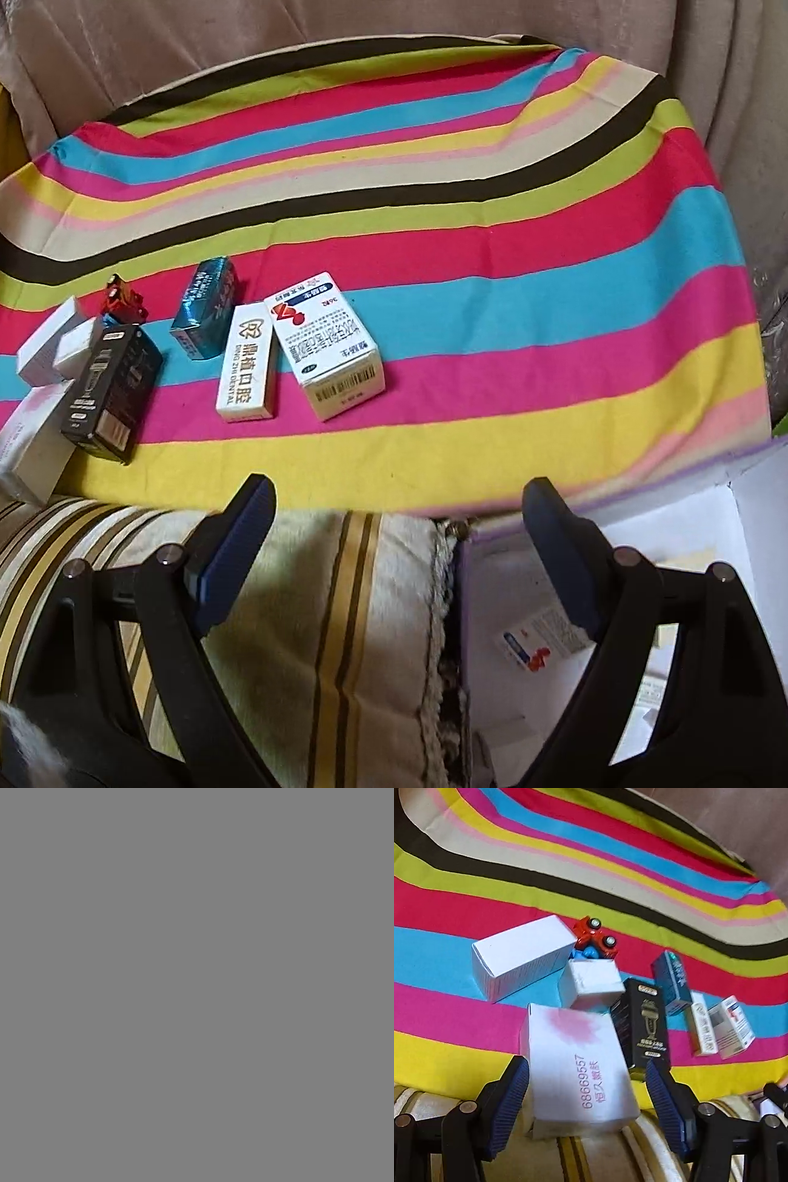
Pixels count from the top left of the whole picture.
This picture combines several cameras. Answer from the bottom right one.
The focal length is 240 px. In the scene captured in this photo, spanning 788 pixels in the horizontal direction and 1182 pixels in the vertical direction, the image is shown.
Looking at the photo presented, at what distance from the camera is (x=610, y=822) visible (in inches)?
18.73

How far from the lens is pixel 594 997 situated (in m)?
0.194

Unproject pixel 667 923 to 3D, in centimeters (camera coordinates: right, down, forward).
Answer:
(12.7, -10.3, 37.8)

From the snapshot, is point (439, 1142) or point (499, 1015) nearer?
point (439, 1142)

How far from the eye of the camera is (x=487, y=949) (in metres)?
0.165

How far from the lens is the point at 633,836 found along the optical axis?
0.498 meters

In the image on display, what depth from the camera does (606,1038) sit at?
0.549 feet

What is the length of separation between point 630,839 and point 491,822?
0.323 m

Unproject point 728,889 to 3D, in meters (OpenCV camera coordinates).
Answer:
(0.378, -0.266, 0.547)

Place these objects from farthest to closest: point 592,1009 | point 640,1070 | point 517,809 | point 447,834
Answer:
point 517,809 → point 447,834 → point 592,1009 → point 640,1070

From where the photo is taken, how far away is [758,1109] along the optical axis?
0.241 m

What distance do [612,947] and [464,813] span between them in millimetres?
348

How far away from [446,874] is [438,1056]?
0.227 metres

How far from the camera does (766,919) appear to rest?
0.479 metres

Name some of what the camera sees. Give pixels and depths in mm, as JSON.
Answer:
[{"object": "striped cloth", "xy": [394, 945], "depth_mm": 172}, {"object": "small white box", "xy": [590, 984], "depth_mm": 189}, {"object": "black box", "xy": [642, 1023], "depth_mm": 191}, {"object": "red toy car", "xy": [594, 939], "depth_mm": 233}, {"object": "teal box", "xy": [670, 981], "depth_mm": 256}, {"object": "long white box", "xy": [523, 958], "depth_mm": 175}]

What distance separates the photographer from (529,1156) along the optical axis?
0.107 m

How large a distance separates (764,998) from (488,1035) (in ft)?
1.550

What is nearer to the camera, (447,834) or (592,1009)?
(592,1009)
